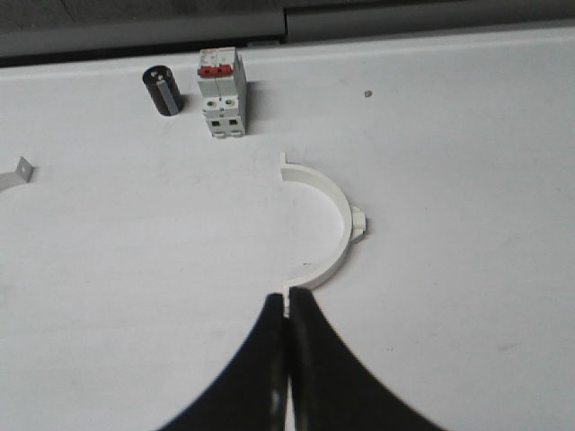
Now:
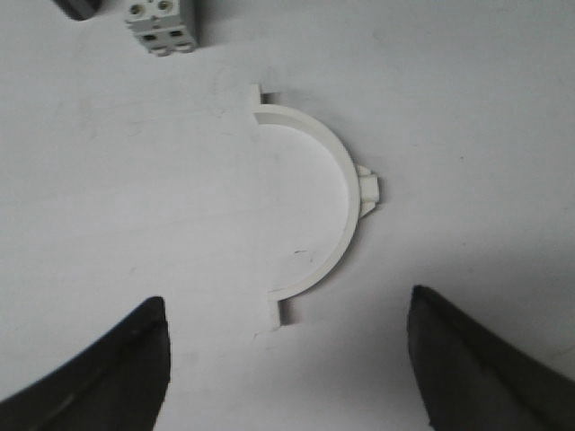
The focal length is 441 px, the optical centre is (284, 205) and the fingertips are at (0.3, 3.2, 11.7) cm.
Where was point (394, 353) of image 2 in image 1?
[375, 337]
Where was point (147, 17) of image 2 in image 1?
[217, 108]
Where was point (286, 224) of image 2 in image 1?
[297, 244]
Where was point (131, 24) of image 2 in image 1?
[206, 112]
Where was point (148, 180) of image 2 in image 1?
[200, 211]
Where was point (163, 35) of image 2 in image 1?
[224, 122]
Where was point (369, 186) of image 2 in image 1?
[358, 218]
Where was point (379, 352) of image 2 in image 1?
[364, 337]
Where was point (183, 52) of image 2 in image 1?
[235, 137]
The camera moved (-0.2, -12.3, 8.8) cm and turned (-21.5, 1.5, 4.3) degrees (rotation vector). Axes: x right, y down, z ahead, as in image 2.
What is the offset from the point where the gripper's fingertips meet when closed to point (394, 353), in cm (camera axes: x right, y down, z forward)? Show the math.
Match in image 1: (375, 337)
Lens distortion: small
Without the rotation = (375, 337) rotated by (21.5, -1.5, -4.3) degrees = (363, 161)
Disparity in y = 161 - 353 = -192 px
Pixels from centre = 161 - 205 = -44 px
Depth = (focal length * move down - pixels from centre * move ahead) / disparity = (441 * (-12.3) - (-44) * 8.8) / (-192) = (-5424.3 - (-387.2)) / (-192) = -5037.1 / (-192) = 26.2 cm
Right of the camera = (x - centre x) * depth / focal length = (394 - 284) * 26.2 / 441 = 6.5 cm
Down from the camera = (y - centre y) * depth / focal length = (353 - 205) * 26.2 / 441 = 8.8 cm
From the fingertips = (right, down, depth) - fingertips = (6.5, 8.8, 26.2) - (0.3, 3.2, 11.7) = (6.2, 5.6, 14.5) cm
If I closed now, would that point be between the fingertips? no
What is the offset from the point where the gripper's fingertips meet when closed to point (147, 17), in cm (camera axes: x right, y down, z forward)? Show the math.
Match in image 1: (217, 108)
Lens distortion: small
Without the rotation = (217, 108) rotated by (21.5, -1.5, -4.3) degrees = (177, -85)
Disparity in y = -85 - 17 = -102 px
Pixels from centre = -85 - 205 = -290 px
Depth = (focal length * move down - pixels from centre * move ahead) / disparity = (441 * (-12.3) - (-290) * 8.8) / (-102) = (-5424.3 - (-2552)) / (-102) = -2872.3 / (-102) = 28.2 cm
Right of the camera ≈ -8.6 cm
Down from the camera ≈ -11.8 cm
From the fingertips = (right, down, depth) - fingertips = (-8.6, -11.8, 28.2) - (0.3, 3.2, 11.7) = (-8.9, -15.0, 16.5) cm
If I closed now, would that point be between the fingertips? no
